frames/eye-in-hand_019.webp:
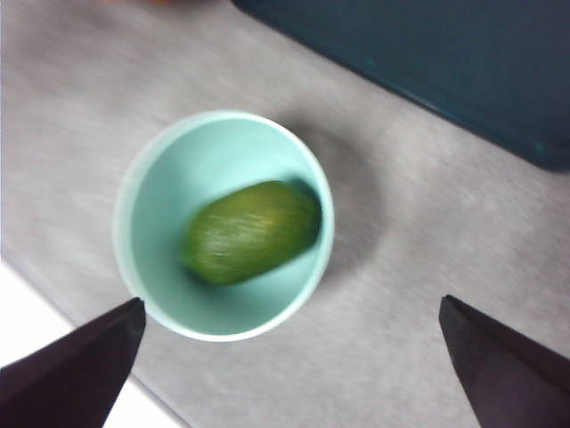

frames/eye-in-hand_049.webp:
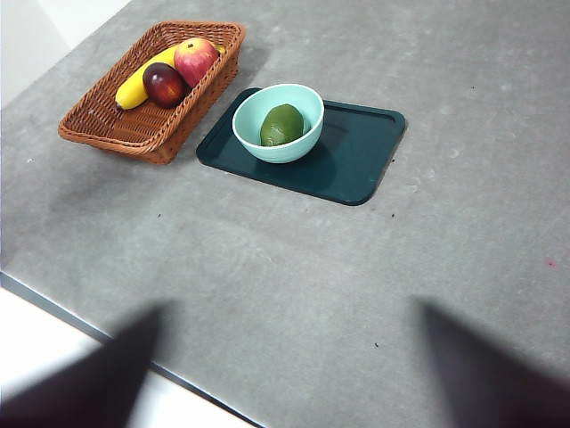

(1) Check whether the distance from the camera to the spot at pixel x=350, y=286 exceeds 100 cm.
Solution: nope
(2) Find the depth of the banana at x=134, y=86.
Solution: That's 63.1 cm.
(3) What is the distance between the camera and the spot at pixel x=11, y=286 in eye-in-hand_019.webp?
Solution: About 31.2 cm from the camera.
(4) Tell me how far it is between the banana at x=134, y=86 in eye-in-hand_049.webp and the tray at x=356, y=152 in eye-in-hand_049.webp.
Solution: My estimate is 36.6 cm.
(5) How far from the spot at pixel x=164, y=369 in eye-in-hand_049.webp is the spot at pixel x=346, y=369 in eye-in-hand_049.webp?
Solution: I get 18.3 cm.
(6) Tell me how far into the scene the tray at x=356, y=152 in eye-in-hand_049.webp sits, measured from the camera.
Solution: It's 52.5 cm away.
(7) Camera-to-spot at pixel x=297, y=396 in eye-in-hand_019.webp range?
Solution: 24.5 cm.
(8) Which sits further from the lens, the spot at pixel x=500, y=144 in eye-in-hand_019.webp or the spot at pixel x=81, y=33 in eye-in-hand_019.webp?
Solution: The more distant is the spot at pixel x=81, y=33 in eye-in-hand_019.webp.
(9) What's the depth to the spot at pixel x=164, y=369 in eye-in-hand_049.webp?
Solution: Roughly 40.7 cm.
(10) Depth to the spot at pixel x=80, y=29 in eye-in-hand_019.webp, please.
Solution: Looks like 32.3 cm.
